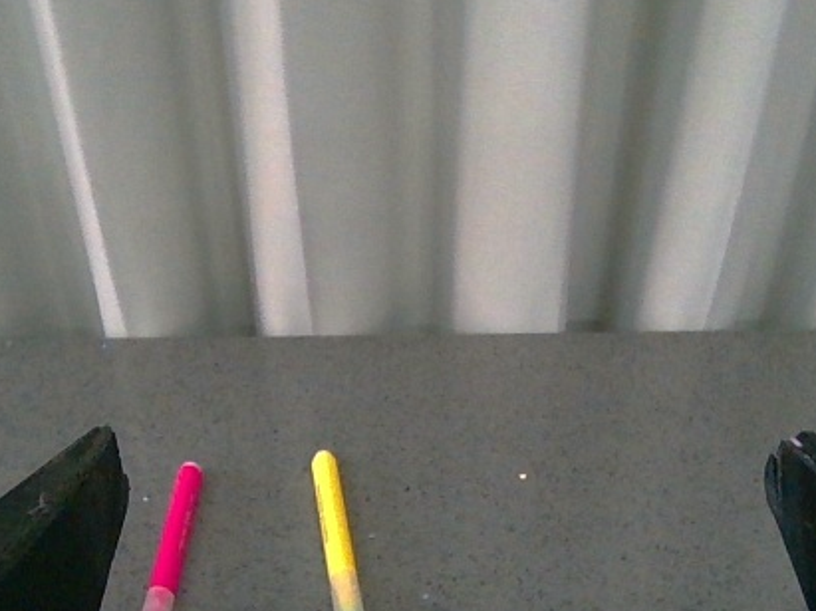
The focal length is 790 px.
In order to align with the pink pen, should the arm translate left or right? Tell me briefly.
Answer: Left, that's it.
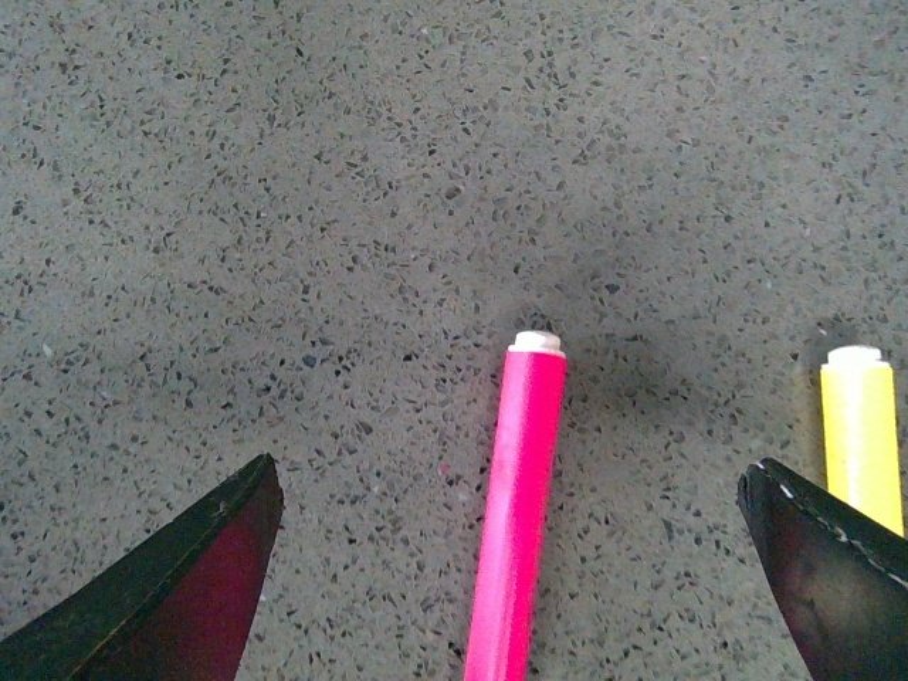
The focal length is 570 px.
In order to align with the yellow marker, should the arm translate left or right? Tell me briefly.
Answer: Right, that's it.
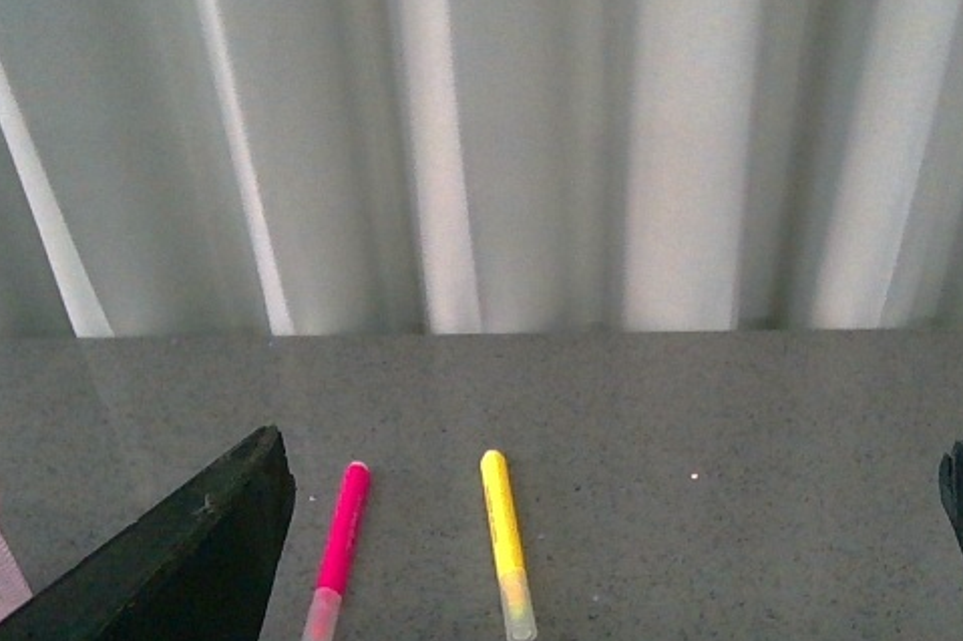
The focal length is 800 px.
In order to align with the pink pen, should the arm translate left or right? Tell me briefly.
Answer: Left, that's it.
